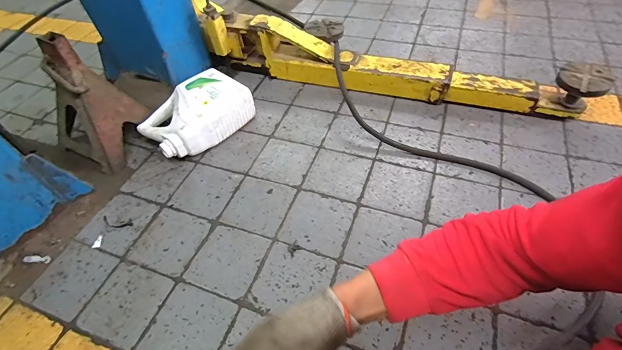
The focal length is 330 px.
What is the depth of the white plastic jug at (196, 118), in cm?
94.4
